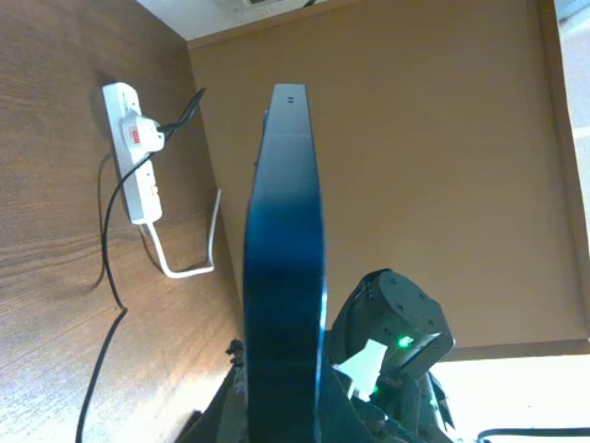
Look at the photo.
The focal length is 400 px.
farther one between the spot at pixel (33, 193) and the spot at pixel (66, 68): spot at pixel (66, 68)
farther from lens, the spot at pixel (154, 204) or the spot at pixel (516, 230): spot at pixel (516, 230)
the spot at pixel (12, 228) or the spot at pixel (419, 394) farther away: spot at pixel (12, 228)
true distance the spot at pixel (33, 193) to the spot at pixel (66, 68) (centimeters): 18.9
